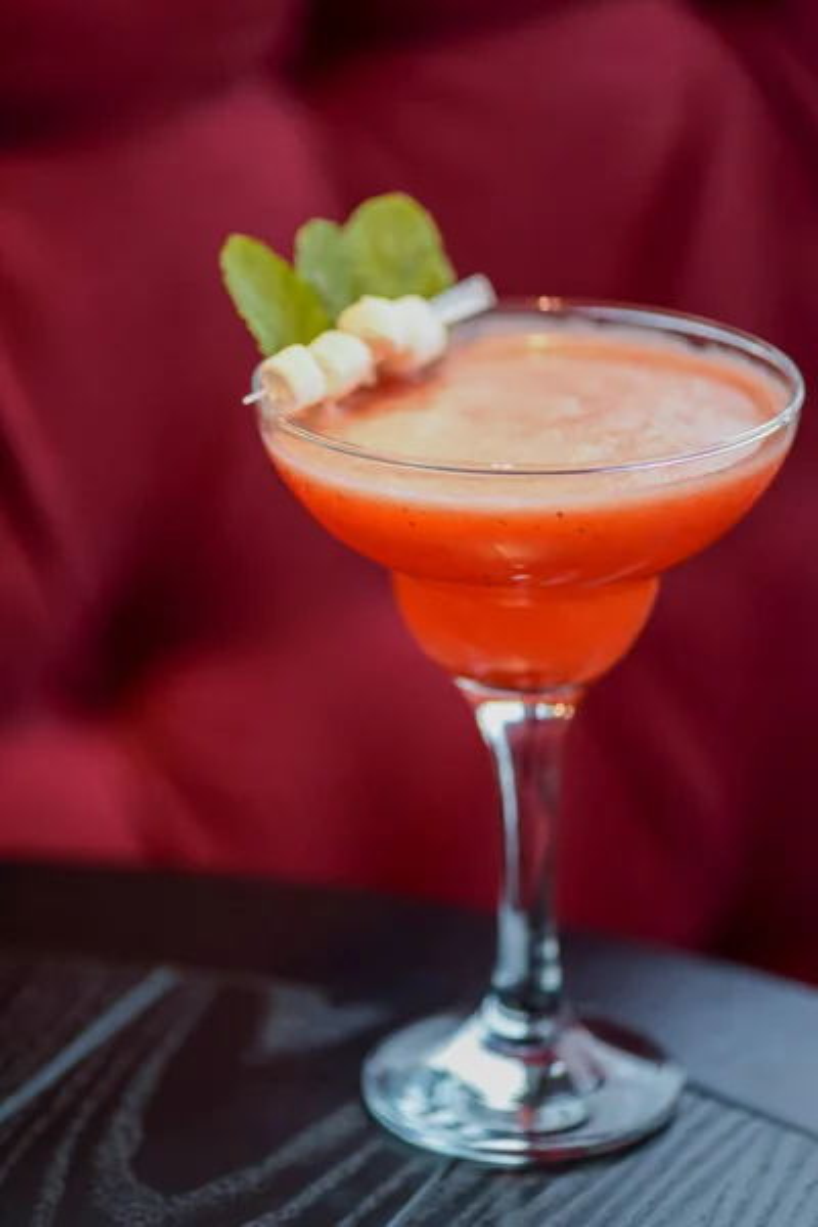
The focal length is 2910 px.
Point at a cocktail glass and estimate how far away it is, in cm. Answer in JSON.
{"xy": [524, 692], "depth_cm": 61.1}
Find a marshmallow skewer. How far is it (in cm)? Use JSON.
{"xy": [442, 309], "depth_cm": 61.0}
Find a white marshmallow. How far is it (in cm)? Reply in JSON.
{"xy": [418, 336], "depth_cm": 59.3}
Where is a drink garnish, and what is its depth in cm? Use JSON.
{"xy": [348, 301], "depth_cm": 60.8}
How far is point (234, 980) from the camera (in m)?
0.658
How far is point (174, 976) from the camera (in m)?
0.658
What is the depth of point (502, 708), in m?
0.620
